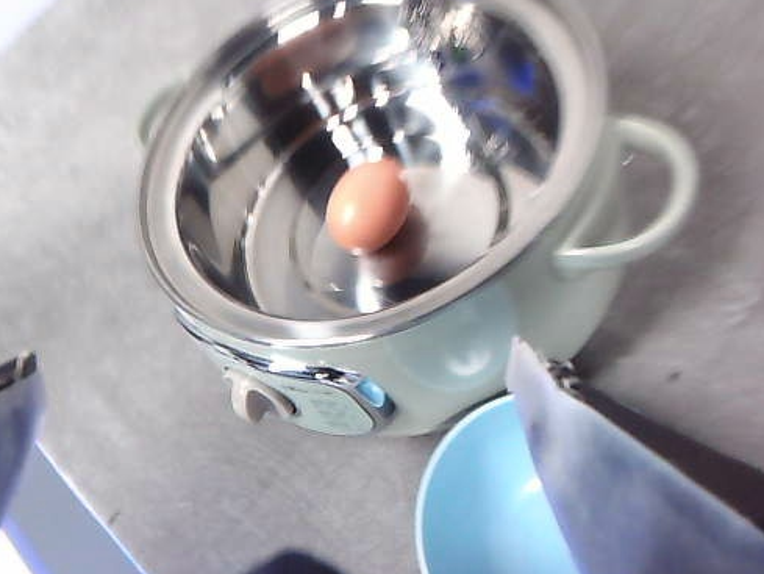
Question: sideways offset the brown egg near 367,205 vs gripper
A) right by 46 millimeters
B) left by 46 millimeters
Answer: A)

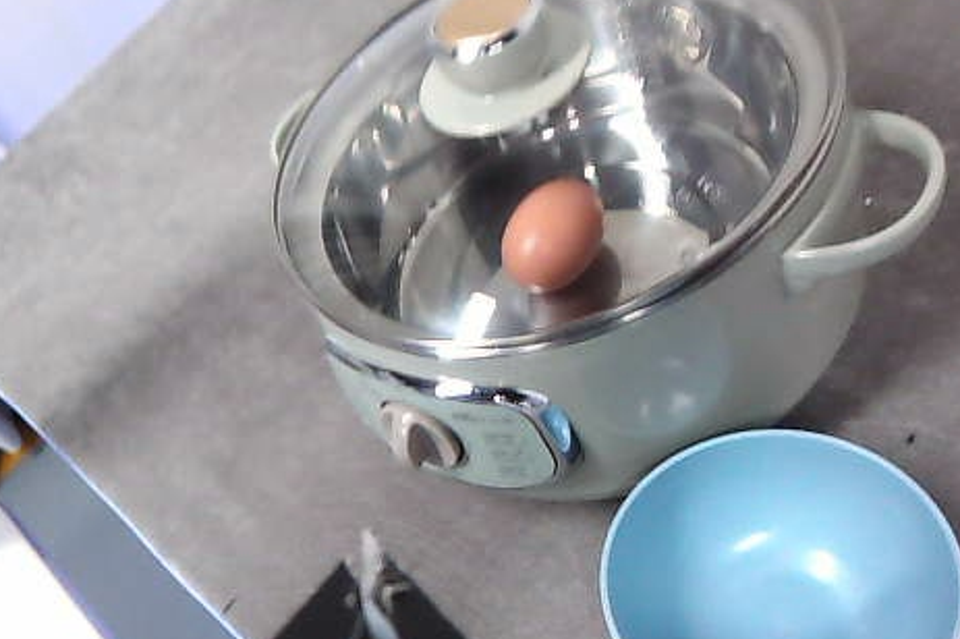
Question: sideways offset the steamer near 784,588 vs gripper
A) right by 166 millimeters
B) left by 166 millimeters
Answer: A)

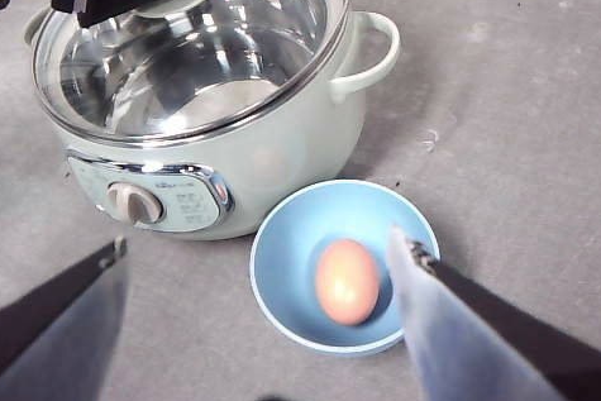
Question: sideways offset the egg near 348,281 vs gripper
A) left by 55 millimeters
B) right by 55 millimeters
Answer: B)

